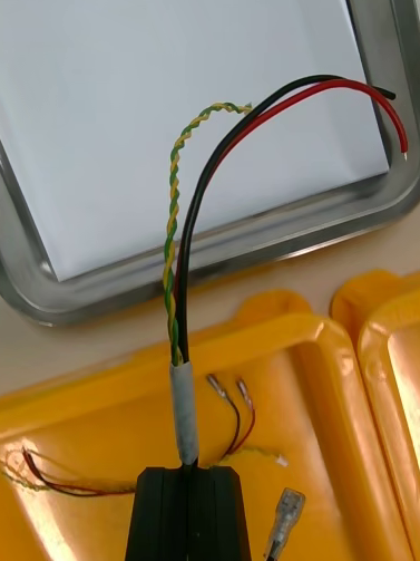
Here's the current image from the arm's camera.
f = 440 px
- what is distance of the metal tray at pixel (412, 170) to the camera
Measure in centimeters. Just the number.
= 24.2
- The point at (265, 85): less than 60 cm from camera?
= yes
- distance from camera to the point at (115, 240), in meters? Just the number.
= 0.268
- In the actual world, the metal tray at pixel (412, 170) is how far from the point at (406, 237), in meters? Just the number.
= 0.049
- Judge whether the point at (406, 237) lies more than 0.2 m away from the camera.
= yes
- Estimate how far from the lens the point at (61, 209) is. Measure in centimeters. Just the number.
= 26.2
